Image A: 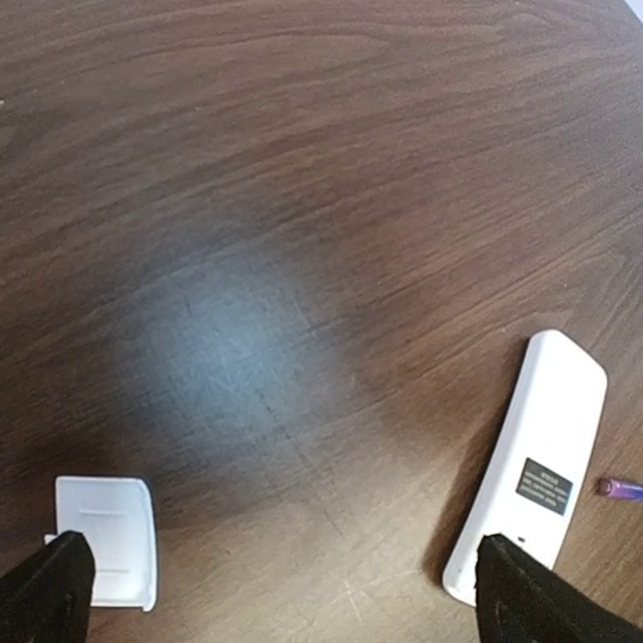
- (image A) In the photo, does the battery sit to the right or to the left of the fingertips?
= right
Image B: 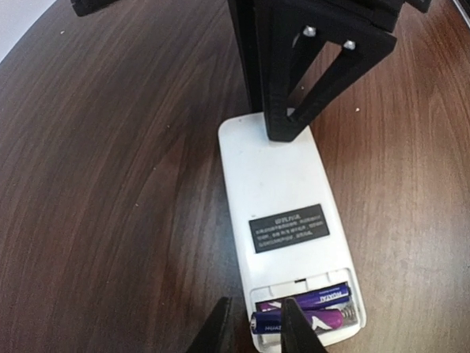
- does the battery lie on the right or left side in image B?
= right
